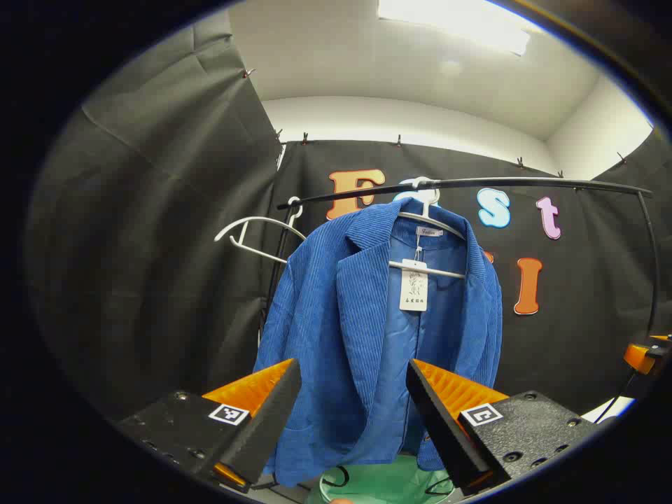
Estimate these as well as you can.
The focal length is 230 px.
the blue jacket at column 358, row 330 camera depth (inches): 10.0
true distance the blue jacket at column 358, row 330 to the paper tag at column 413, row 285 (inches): 5.6
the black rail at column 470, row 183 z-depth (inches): 13.3
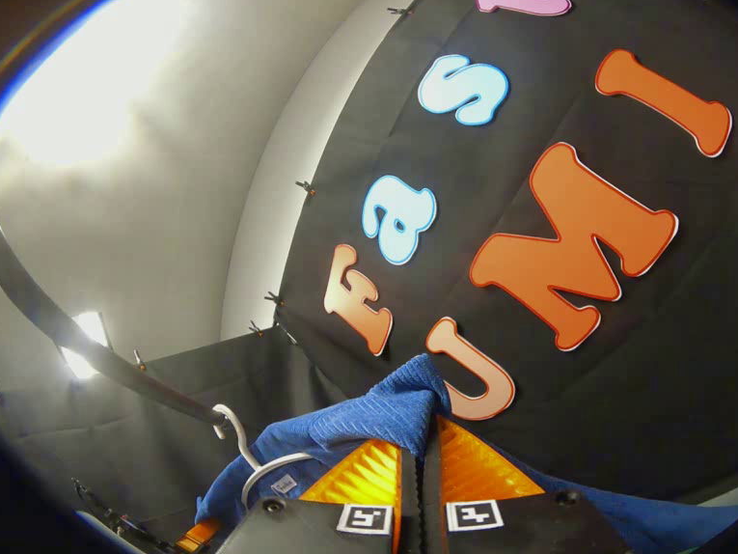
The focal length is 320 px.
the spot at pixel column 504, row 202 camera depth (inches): 23.2
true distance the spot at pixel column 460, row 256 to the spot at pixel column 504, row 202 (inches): 6.8
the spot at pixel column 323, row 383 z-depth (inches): 45.9
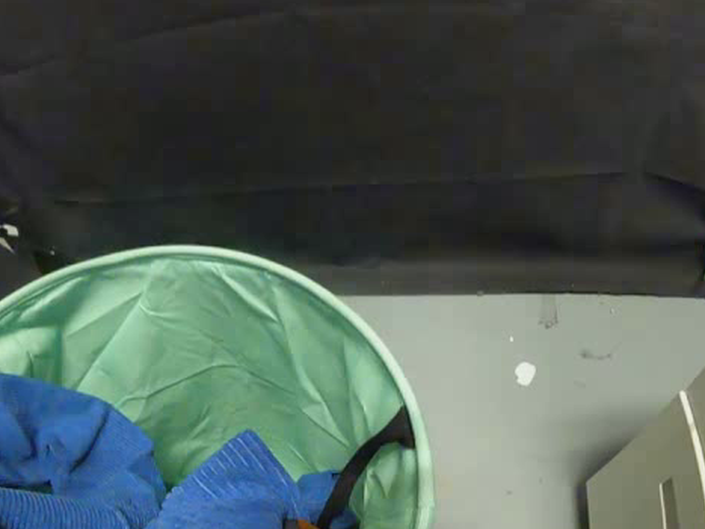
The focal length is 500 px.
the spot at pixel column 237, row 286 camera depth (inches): 16.5
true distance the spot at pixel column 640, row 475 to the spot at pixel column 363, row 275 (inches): 29.8
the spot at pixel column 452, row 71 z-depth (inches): 29.9
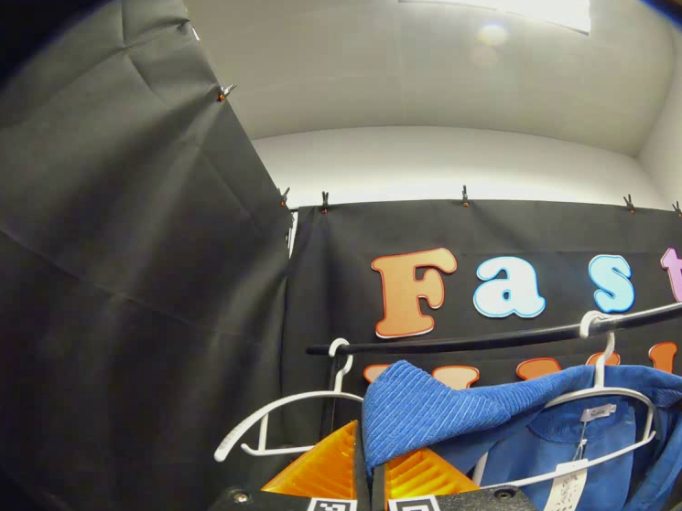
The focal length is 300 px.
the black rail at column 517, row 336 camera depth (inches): 10.2
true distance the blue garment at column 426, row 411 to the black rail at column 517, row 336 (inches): 8.0
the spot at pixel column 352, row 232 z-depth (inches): 44.2
